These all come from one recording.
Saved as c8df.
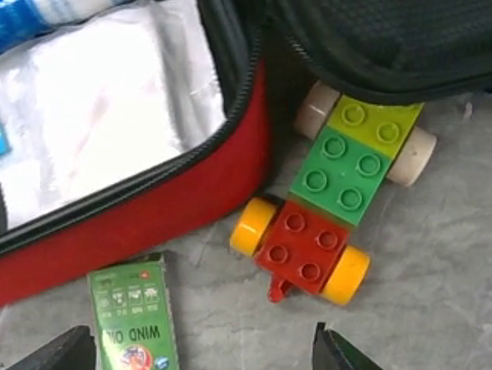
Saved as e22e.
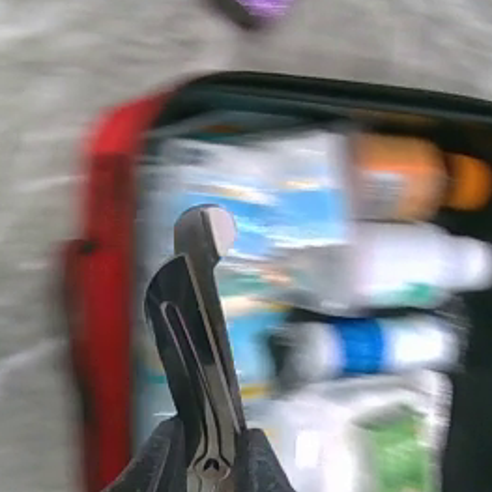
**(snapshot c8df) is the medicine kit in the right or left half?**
Right.

